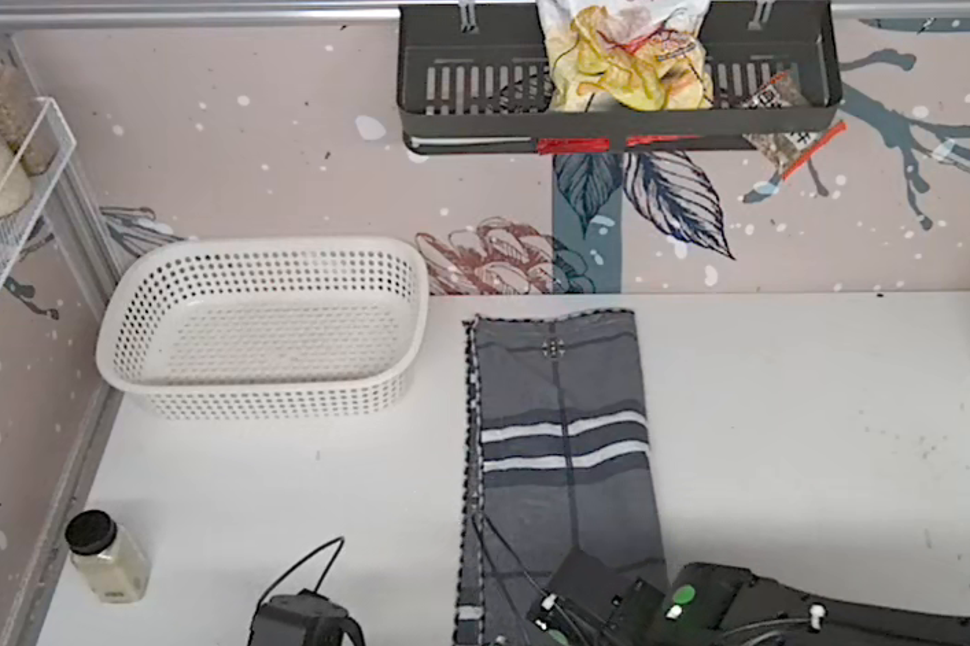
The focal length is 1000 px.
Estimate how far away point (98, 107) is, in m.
1.078
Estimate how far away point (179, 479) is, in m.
1.084
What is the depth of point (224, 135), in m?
1.102
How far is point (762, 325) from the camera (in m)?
1.231
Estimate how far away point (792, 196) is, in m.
1.182
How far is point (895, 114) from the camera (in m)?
1.105
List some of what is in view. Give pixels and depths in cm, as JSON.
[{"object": "white plastic mesh basket", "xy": [259, 327], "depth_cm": 122.6}, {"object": "small white spice jar", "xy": [109, 558], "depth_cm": 93.1}, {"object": "glass jar on shelf", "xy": [4, 99], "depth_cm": 86.2}]
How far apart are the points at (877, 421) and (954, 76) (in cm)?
37.9
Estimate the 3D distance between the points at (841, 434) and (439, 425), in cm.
44.9
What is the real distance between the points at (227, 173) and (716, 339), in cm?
60.6
